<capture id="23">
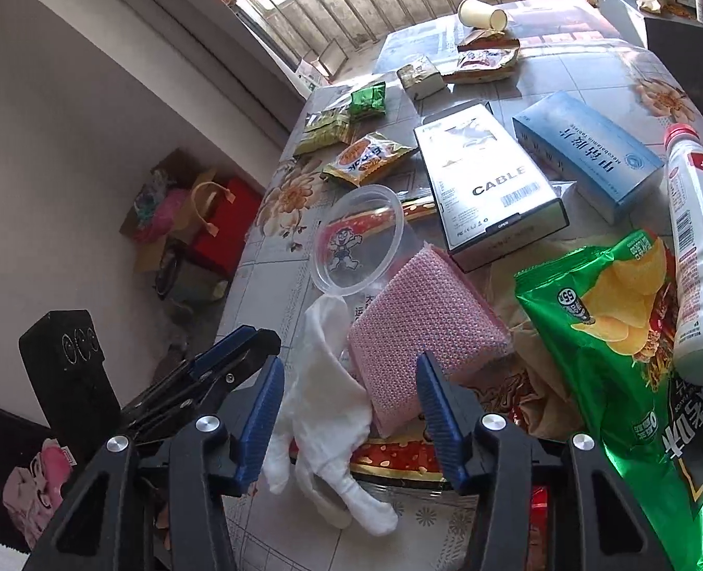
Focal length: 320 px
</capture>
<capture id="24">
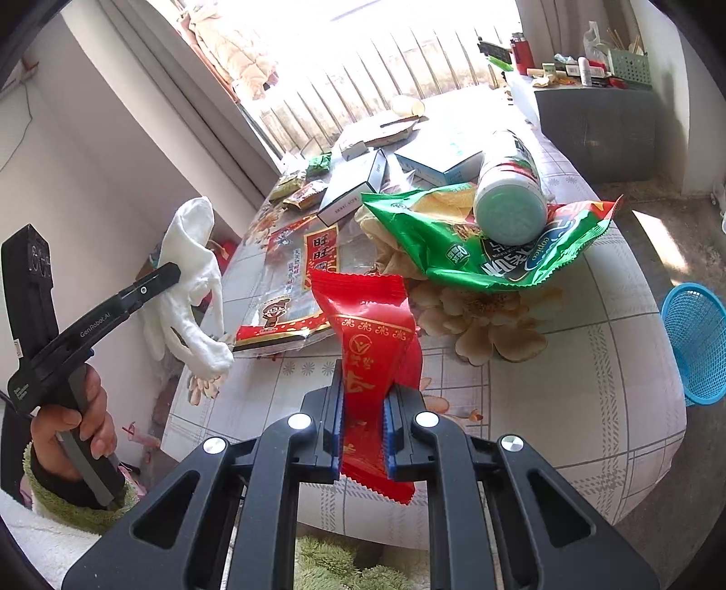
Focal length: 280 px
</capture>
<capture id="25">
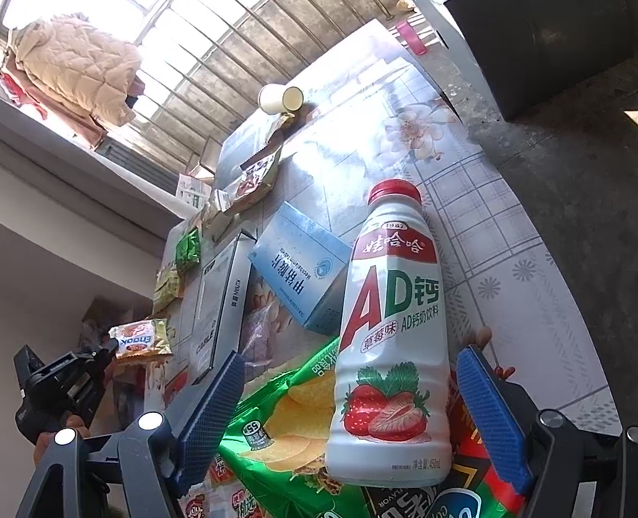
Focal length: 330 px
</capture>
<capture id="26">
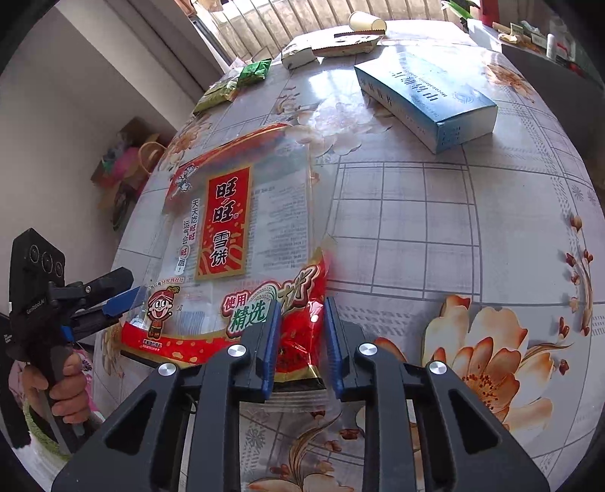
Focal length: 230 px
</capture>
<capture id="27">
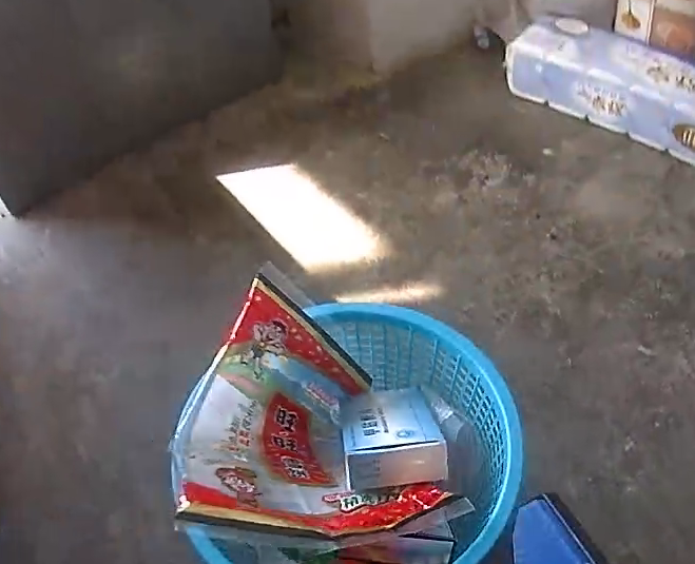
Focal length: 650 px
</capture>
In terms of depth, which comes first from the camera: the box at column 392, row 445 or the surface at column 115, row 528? the box at column 392, row 445
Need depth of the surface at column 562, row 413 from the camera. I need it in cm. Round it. about 68 cm
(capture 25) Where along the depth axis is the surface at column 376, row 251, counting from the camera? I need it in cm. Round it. about 19 cm
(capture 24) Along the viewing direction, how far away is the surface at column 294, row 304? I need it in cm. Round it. about 32 cm
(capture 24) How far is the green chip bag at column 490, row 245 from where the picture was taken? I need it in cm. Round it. about 22 cm
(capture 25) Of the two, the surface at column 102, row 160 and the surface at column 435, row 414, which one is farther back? the surface at column 102, row 160
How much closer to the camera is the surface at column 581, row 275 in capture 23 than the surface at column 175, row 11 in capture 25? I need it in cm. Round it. 125 cm
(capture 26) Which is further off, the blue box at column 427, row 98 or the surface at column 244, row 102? the surface at column 244, row 102
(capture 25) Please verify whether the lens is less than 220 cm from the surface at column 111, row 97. yes
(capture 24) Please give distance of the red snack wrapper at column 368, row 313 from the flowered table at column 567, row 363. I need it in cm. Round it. about 15 cm
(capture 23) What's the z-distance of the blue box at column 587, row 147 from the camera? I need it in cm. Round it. about 18 cm
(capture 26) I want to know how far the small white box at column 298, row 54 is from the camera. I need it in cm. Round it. about 27 cm
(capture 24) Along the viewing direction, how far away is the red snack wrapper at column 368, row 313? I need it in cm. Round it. about 10 cm
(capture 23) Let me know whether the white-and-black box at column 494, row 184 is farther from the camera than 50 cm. no
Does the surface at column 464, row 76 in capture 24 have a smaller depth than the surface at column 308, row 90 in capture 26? no
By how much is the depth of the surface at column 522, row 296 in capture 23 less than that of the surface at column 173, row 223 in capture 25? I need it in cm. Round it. 112 cm
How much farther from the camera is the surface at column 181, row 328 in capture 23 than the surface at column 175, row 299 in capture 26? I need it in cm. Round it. 117 cm
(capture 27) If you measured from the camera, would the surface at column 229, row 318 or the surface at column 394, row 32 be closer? the surface at column 229, row 318
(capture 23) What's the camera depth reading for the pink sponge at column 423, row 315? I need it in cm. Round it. about 19 cm
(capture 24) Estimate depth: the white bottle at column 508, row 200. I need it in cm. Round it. about 19 cm
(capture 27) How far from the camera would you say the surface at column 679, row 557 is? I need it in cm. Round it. about 56 cm
